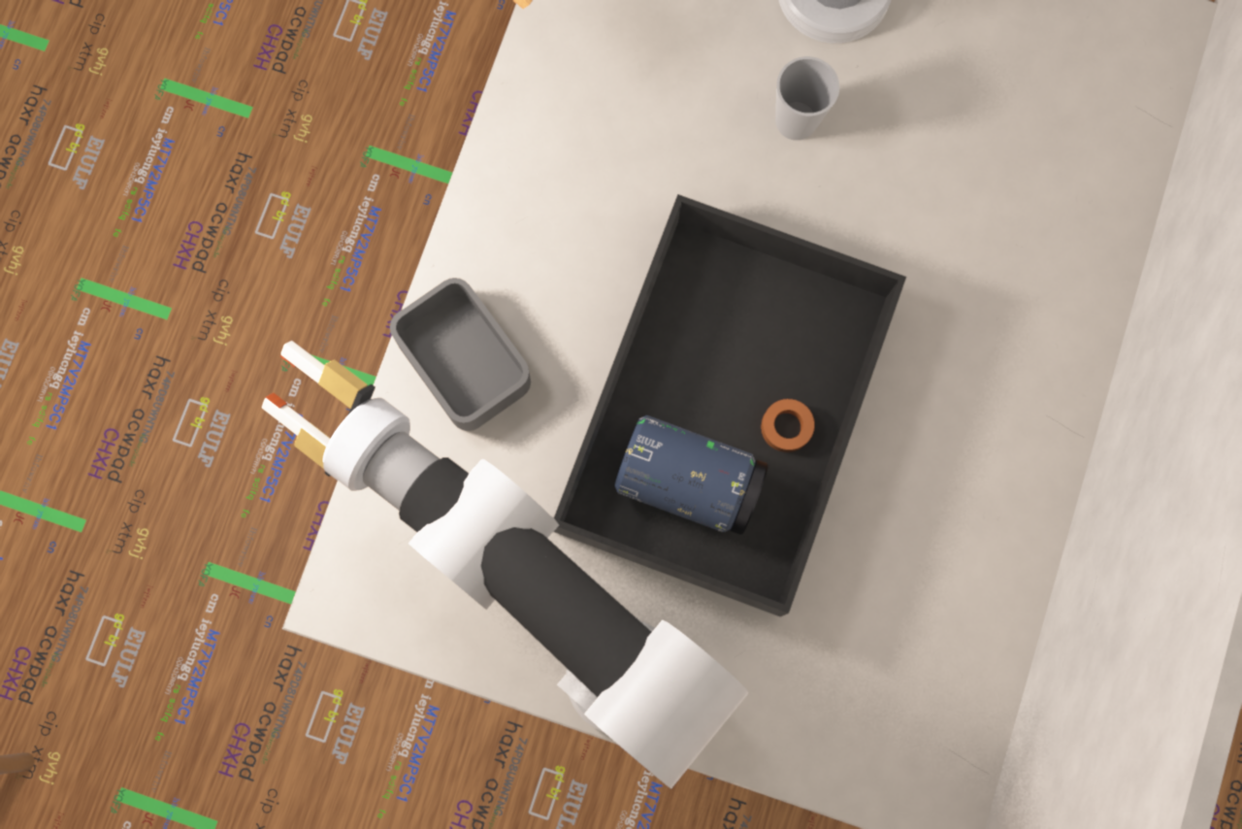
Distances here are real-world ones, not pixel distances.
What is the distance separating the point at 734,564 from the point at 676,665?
0.433m

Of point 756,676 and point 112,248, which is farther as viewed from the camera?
point 112,248

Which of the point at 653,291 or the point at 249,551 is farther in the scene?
the point at 249,551

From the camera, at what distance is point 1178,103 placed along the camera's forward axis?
1.731 metres

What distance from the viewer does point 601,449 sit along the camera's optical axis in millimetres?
1646

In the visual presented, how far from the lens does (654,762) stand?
1190 mm

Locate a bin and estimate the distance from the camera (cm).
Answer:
[461,353], 166.3 cm

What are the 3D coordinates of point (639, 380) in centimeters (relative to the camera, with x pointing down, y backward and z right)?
(-3.8, -166.1, 2.1)

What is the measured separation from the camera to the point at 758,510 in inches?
64.44

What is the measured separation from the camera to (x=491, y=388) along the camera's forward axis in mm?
1657

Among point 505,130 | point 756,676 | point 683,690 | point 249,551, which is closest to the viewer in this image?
point 683,690

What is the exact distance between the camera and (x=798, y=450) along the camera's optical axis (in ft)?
5.411

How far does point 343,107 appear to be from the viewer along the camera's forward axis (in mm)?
2560

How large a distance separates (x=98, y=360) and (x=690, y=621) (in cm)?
130.1

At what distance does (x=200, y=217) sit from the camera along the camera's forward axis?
8.271 feet

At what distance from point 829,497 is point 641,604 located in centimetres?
23.2

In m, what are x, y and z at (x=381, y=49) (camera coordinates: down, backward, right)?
(-0.623, -2.580, -0.408)

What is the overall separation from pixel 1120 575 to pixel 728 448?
0.407 metres
